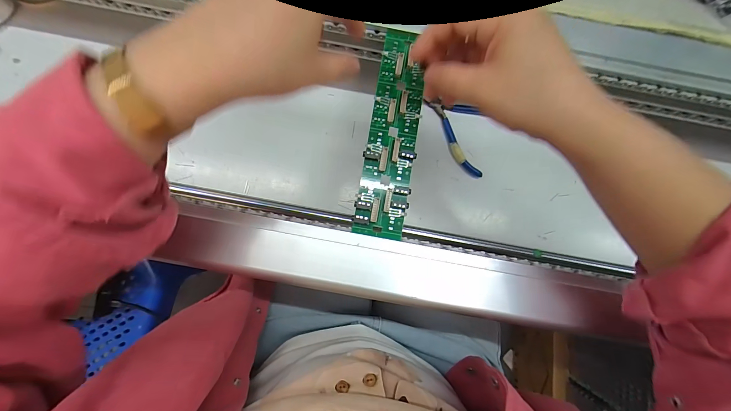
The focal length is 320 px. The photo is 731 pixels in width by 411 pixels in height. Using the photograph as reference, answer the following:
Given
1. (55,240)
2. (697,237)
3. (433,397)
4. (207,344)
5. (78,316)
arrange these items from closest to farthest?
(55,240), (697,237), (207,344), (433,397), (78,316)

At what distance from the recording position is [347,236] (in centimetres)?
25.8

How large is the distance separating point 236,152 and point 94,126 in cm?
24.5

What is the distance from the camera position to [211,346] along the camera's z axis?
24.2 cm

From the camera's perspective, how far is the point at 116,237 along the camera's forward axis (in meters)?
0.16

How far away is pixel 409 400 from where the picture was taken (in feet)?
0.86

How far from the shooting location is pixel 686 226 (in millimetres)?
162

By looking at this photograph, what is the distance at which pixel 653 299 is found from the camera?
18.5cm

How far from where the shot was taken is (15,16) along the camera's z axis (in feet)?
1.28

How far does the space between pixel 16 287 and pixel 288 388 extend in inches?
7.62

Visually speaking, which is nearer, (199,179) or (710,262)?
(710,262)

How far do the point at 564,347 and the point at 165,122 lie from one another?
3.114ft

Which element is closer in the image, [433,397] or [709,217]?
[709,217]

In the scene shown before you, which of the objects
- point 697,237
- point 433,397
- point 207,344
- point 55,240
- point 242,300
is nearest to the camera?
point 55,240

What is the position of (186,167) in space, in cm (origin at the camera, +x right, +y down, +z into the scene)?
(-21.0, -4.4, 37.0)

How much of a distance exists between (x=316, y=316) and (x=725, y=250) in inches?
14.35

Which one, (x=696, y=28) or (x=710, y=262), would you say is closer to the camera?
(x=710, y=262)

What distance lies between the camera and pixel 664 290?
6.94 inches

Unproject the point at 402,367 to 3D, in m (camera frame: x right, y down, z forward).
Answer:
(0.035, 0.153, 0.299)

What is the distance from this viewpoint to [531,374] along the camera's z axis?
2.964 feet

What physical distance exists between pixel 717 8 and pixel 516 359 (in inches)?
37.06

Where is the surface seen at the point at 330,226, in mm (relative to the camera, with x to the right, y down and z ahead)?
(-29, 18, 263)

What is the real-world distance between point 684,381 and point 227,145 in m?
0.43
